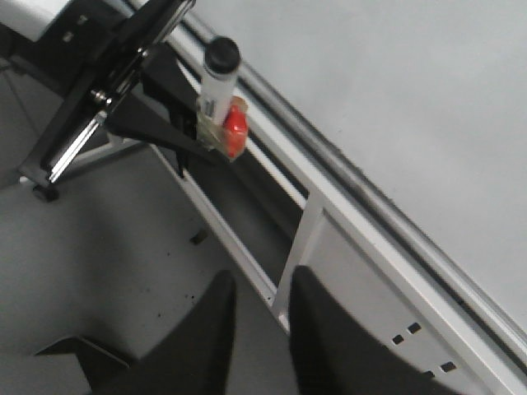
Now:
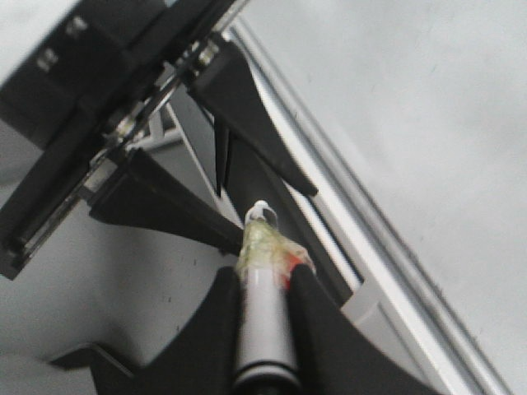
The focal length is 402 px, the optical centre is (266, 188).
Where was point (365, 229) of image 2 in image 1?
[303, 145]
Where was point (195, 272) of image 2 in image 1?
[170, 261]
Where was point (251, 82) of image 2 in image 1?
moved
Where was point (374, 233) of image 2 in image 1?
[309, 143]
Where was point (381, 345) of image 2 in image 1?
[332, 252]
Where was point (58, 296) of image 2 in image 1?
[34, 300]
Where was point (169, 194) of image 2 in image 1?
moved
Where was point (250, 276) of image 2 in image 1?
moved
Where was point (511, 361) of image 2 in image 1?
[415, 207]
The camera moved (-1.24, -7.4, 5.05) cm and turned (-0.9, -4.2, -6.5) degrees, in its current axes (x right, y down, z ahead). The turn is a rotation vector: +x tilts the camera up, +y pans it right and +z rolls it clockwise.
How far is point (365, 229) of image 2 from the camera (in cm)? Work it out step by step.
Match in image 1: (303, 145)
Lens distortion: small
Corrected for the turn = (303, 145) rotated by (0.9, 4.2, 6.5) degrees = (338, 144)
Disparity in y = 144 − 229 = -85 px
Pixels from centre = 144 − 188 = -44 px
Depth = (focal length × move down − pixels from centre × move ahead) ÷ disparity = (402 × (-7.4) − (-44) × 5.05) ÷ (-85) = (-2974.8 − (-222.2)) ÷ (-85) = -2752.6 ÷ (-85) = 32.4 cm
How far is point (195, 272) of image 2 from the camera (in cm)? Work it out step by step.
Match in image 1: (170, 261)
Lens distortion: small
Corrected for the turn = (170, 261) rotated by (0.9, 4.2, 6.5) degrees = (194, 244)
Disparity in y = 244 − 272 = -28 px
Pixels from centre = 244 − 188 = 56 px
Depth = (focal length × move down − pixels from centre × move ahead) ÷ disparity = (402 × (-7.4) − 56 × 5.05) ÷ (-28) = (-2974.8 − 282.8) ÷ (-28) = -3257.6 ÷ (-28) = 116.3 cm
